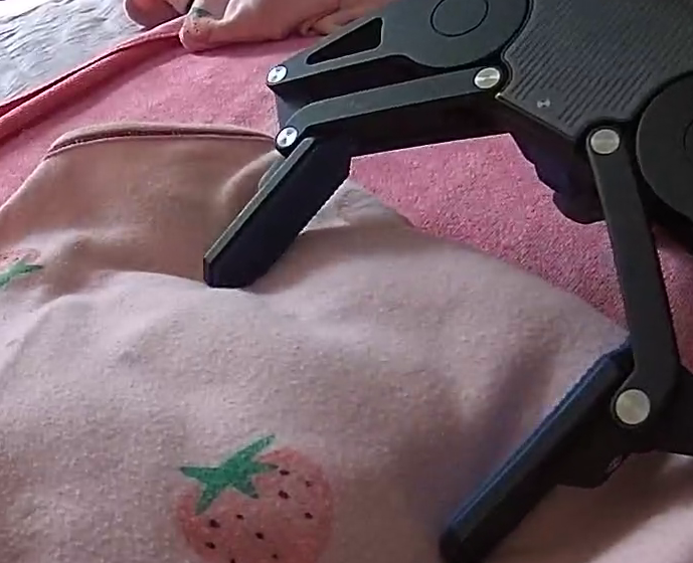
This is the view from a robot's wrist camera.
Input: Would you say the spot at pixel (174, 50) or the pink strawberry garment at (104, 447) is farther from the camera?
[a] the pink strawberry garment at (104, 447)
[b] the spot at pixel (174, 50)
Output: [b]
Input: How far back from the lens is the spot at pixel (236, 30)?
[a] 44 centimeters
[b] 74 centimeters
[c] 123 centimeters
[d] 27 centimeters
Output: [a]
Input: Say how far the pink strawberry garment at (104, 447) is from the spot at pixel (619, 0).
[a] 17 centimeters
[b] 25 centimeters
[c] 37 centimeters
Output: [a]
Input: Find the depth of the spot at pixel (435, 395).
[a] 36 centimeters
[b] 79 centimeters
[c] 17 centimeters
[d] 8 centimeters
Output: [c]
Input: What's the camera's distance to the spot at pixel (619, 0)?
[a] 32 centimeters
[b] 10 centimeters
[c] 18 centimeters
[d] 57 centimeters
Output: [c]
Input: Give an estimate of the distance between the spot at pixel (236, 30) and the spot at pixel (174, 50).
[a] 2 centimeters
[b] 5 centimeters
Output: [b]
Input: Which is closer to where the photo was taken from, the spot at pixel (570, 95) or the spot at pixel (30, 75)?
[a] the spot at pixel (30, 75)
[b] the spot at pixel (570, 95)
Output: [b]
